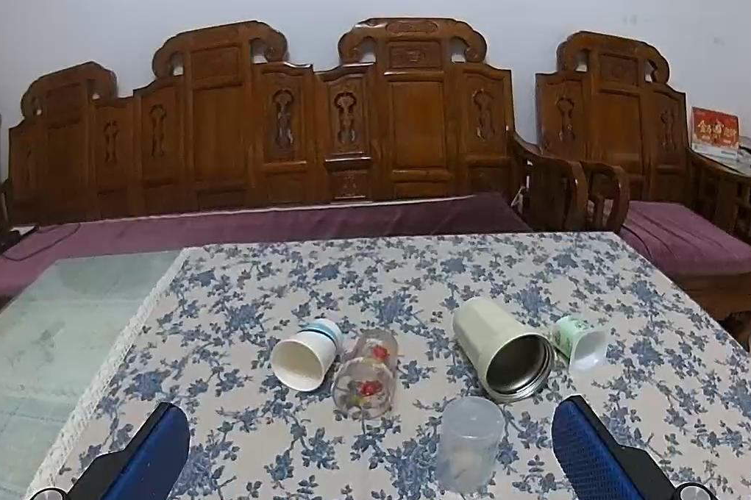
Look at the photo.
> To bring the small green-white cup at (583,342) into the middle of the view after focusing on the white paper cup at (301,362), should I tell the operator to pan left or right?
right
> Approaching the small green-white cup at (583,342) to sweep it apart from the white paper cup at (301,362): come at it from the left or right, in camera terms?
left
